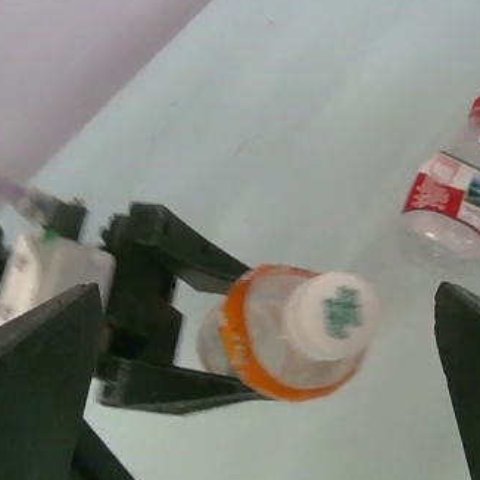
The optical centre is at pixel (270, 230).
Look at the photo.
Q1. What move, in cm along the camera axes (x right, y down, z forward), would bring the gripper's fingertips exactly to the red-and-white label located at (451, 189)?
A1. (15.0, -5.1, 32.4)

